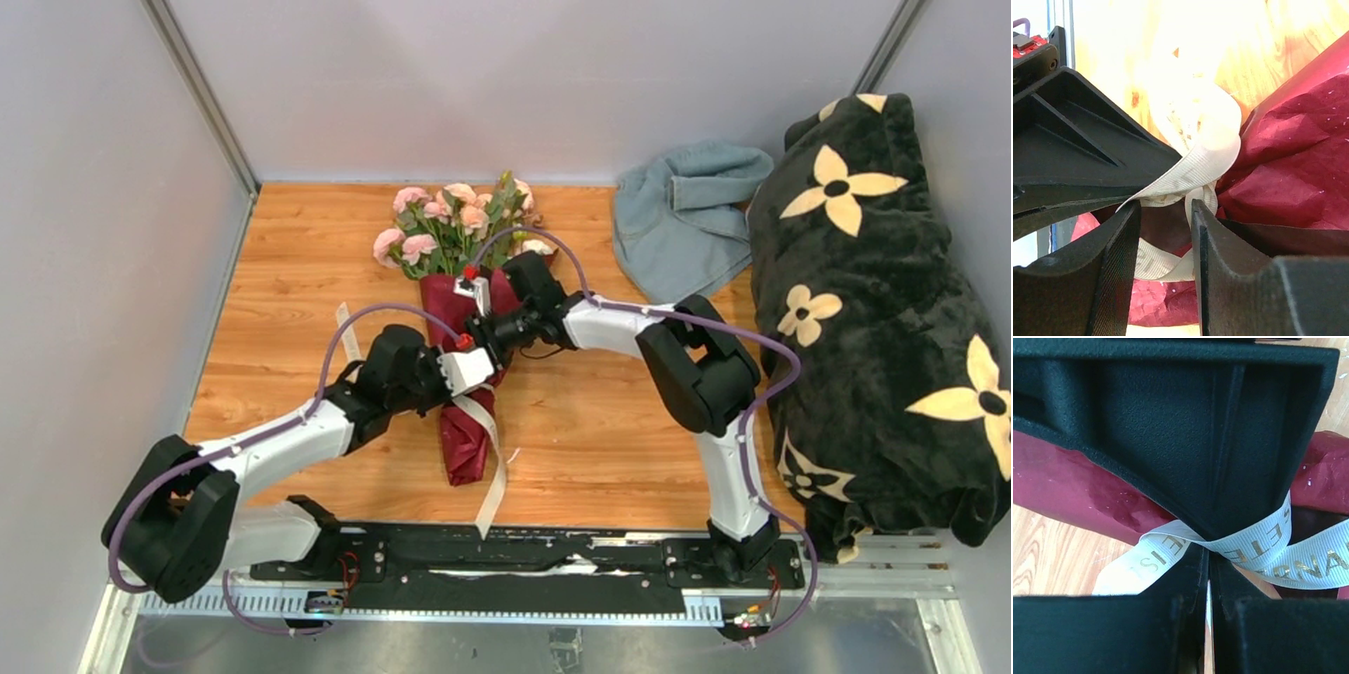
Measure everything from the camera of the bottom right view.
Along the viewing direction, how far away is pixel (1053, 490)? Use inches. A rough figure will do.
8 inches.

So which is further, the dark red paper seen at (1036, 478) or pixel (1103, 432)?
The dark red paper seen at (1036, 478).

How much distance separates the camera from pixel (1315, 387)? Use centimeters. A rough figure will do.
7 centimeters.

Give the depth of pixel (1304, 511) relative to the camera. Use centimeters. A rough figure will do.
12 centimeters.

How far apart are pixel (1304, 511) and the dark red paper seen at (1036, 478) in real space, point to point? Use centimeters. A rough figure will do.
17 centimeters.

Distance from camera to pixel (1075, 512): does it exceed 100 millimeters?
Yes.

